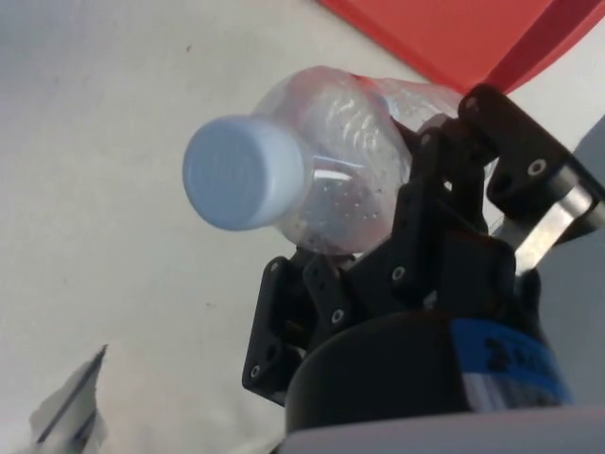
the tray at [463, 38] distance to camera - 18.7 in
farther object (the point at [267, 253] | the point at [414, 35]) - The point at [267, 253]
measured depth of the point at [363, 20] - 16.0 in
estimated depth of the point at [198, 370] - 26.0 in
distance from the tray at [463, 38] to the point at [140, 318] - 14.8 in
depth at the point at [140, 318] - 21.3 in
the point at [488, 26] z distance from camera - 18.9 in
the point at [112, 412] camera distance - 25.0 in
